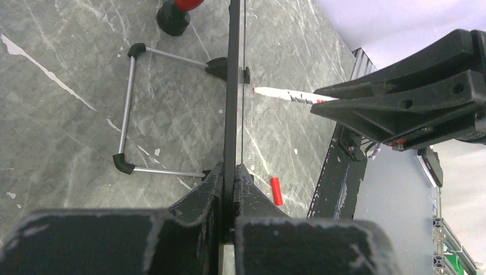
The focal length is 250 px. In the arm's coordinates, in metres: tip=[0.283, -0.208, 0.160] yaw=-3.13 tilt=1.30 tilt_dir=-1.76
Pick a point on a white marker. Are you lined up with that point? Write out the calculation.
White marker: pixel (294, 95)
Where the gripper would land if lowered vertically: (152, 192)
Error right in the image ~ 0.078 m
Error up in the image ~ 0.083 m
Image right, in the arm's axes = (cos(yaw), sin(yaw)) = (cos(-3.13), sin(-3.13)) = (-1.000, -0.012)
Image up, in the arm's axes = (-sin(yaw), cos(yaw)) = (0.012, -1.000)
Move = error right * image right + error up * image up = 0.078 * (-1.000, -0.012) + 0.083 * (0.012, -1.000) = (-0.077, -0.084) m
New position = tip + move = (0.283, -0.208) + (-0.077, -0.084) = (0.206, -0.292) m
Distance to move = sqrt((-0.077)**2 + (-0.084)**2) = 0.114 m
Lined up (within 0.02 m)? 0.114 >= 0.02, so no
